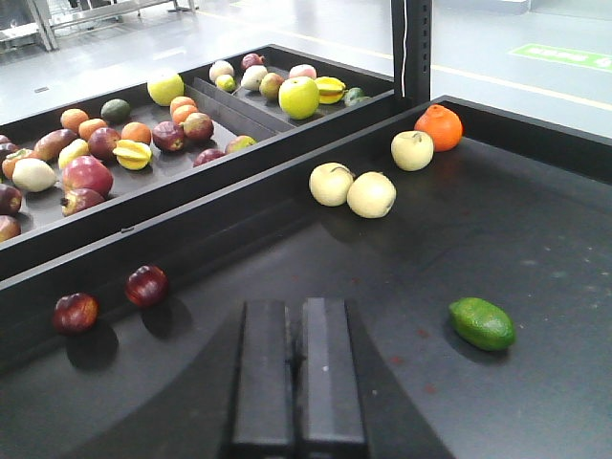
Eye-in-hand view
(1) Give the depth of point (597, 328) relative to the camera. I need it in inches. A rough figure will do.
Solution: It's about 23 in away.
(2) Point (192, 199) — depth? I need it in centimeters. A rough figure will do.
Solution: Roughly 96 cm.
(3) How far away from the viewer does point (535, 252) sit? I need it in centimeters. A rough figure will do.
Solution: The depth is 71 cm.
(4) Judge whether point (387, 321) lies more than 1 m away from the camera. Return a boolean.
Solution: False
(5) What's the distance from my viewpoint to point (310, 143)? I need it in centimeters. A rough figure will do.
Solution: Roughly 106 cm.
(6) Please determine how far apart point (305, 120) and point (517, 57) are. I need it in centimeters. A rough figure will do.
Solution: About 278 cm.
